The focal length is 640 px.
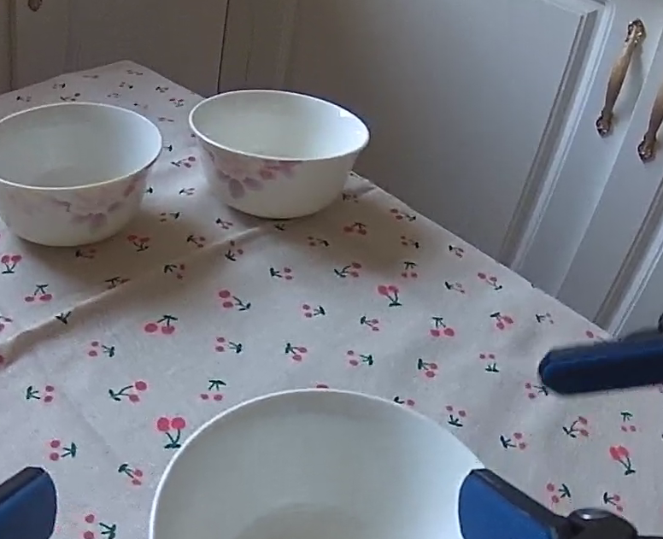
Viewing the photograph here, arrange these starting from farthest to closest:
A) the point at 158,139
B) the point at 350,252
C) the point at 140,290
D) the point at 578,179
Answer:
the point at 578,179, the point at 350,252, the point at 158,139, the point at 140,290

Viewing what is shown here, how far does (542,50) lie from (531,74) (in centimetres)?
3.4

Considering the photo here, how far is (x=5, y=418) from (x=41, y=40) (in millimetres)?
661

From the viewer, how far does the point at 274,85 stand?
0.98 metres

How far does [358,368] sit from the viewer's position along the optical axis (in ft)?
1.01

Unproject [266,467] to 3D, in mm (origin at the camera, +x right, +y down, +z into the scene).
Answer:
(-22, 68, 212)

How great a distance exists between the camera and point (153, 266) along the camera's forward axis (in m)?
0.34

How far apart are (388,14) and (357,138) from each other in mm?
490

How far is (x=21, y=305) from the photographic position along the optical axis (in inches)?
11.68

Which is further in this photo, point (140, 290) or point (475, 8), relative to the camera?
point (475, 8)

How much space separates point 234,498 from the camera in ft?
0.67

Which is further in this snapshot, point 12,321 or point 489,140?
point 489,140

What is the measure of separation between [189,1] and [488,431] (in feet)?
2.74

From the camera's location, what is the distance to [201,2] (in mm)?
923

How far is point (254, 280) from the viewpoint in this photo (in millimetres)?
347

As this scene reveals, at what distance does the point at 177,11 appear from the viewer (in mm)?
892

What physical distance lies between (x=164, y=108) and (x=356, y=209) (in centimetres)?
19.9

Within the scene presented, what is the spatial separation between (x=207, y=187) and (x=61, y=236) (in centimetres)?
11.6

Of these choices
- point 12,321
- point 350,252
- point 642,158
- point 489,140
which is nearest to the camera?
point 12,321

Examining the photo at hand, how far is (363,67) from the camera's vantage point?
0.87 meters

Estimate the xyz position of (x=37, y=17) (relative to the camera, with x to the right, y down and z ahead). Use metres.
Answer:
(-0.367, -0.334, 0.713)

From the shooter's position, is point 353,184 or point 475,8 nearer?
point 353,184

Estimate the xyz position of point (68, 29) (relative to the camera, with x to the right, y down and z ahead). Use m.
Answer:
(-0.341, -0.330, 0.760)
